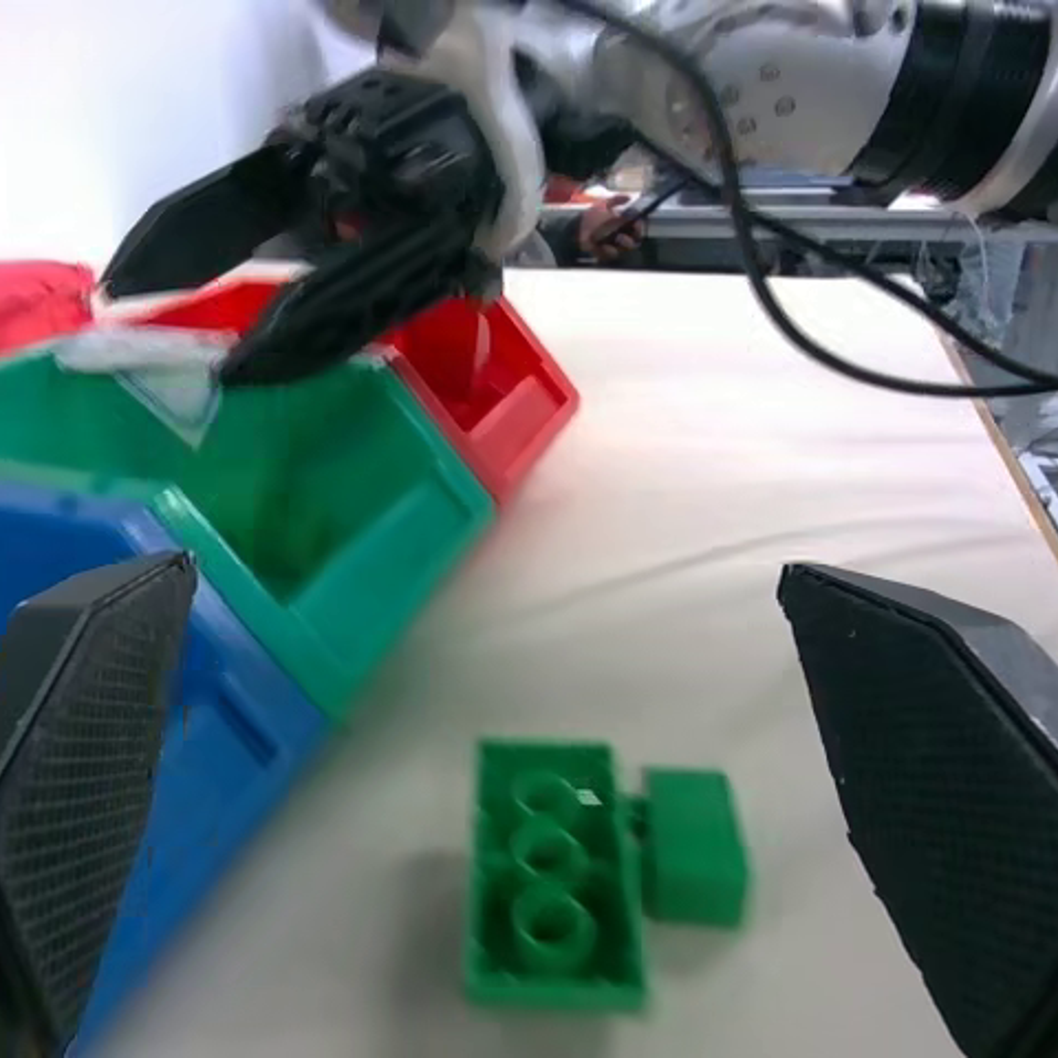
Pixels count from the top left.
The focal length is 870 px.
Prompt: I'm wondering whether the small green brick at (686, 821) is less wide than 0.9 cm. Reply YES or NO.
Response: NO

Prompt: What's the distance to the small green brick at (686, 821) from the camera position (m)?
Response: 0.182 m

